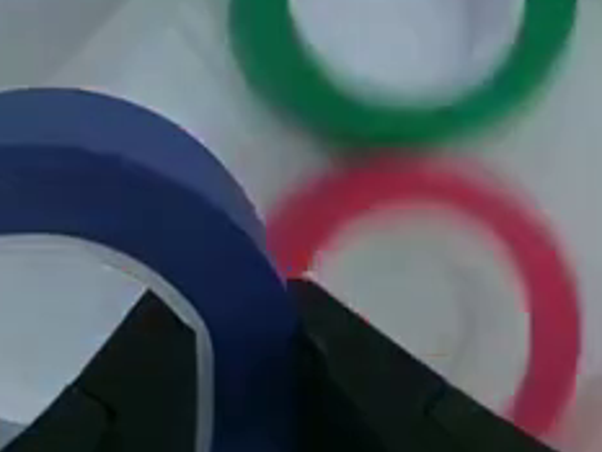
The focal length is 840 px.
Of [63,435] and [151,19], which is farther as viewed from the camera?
[151,19]

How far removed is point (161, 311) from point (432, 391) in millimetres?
31

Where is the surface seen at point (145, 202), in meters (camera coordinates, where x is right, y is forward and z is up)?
(-0.017, 0.091, 0.003)

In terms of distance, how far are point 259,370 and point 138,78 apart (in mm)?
95

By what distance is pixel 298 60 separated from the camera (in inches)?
6.21

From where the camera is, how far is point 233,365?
0.095 metres

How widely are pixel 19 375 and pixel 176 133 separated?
0.093 m

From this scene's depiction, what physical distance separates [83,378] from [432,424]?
1.19 inches

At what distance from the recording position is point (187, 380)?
7.7cm

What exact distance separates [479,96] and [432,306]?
0.141ft

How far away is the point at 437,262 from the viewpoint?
0.178 metres

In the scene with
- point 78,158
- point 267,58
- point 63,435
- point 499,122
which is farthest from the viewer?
point 499,122

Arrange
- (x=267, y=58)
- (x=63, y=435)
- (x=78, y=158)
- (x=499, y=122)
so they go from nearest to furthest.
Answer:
(x=63, y=435), (x=78, y=158), (x=267, y=58), (x=499, y=122)

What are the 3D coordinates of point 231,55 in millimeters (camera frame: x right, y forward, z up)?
(-15, 174, 36)

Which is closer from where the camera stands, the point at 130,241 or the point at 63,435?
the point at 63,435

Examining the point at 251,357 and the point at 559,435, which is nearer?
the point at 251,357

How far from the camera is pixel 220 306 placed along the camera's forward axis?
94mm

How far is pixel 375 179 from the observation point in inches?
6.87

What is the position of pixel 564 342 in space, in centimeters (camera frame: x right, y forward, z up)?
(5.2, 18.3, -2.3)

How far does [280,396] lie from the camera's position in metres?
0.096

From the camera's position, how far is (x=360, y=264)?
175 mm

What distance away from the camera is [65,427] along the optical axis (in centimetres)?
6.6

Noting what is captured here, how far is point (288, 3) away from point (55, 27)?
5.0cm
